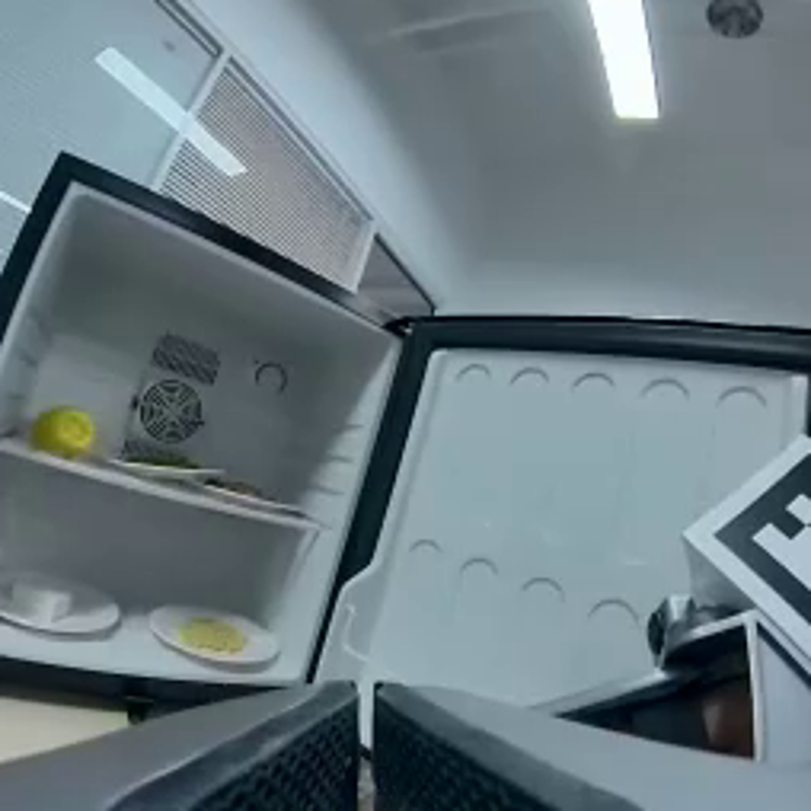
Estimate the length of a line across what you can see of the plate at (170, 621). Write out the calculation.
Physical size ≈ 14.8 cm
Opposite edges: (152, 624), (278, 649)
Size in pixels = √((278 − 152)² + (649 − 624)²) = 128 px
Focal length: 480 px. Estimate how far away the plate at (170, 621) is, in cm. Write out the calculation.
Distance from the camera = focal length × physical size ÷ size in pixels = 480 × 14.8 ÷ 128 = 55.5 cm
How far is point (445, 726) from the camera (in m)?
0.082
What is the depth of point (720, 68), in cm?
170.9
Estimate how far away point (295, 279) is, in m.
0.472
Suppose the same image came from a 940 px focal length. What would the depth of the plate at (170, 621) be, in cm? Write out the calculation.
Distance from the camera = focal length × physical size ÷ size in pixels = 940 × 14.8 ÷ 128 = 108.7 cm
